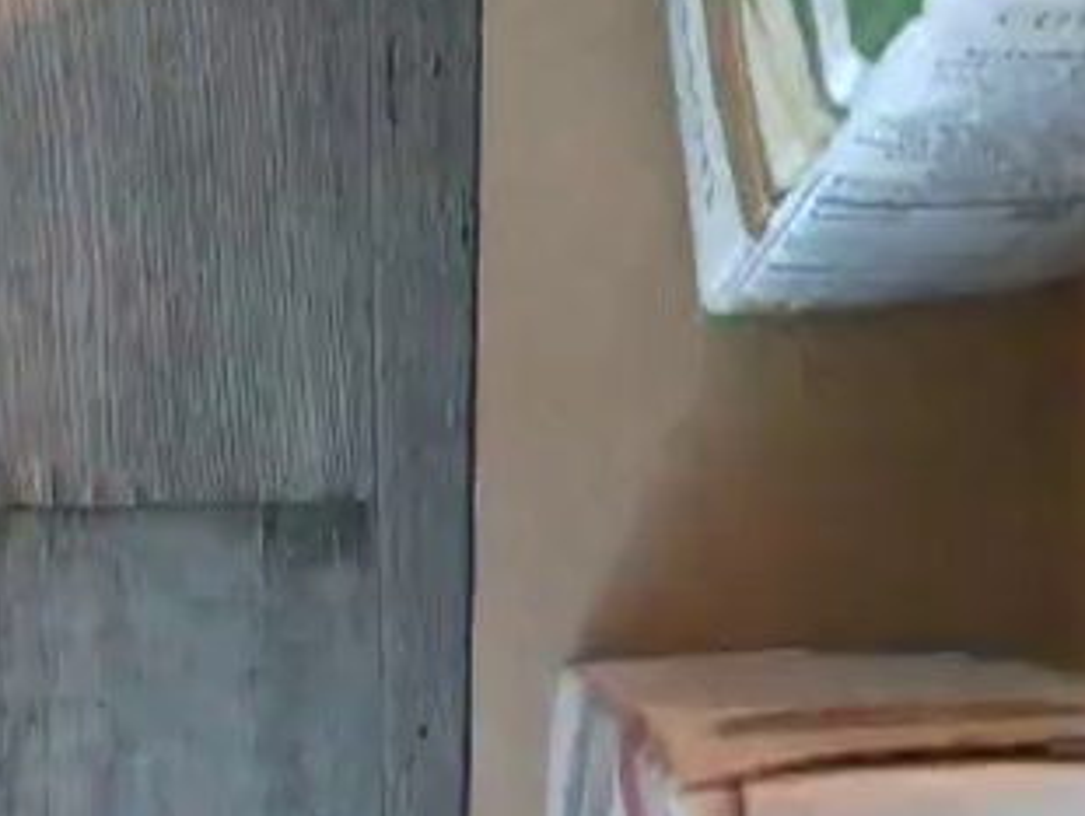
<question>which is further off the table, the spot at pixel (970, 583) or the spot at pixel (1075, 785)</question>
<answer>spot at pixel (1075, 785)</answer>
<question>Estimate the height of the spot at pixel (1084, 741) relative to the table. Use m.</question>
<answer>0.200</answer>
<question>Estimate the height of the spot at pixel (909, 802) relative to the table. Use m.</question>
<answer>0.201</answer>
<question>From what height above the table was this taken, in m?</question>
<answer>0.345</answer>
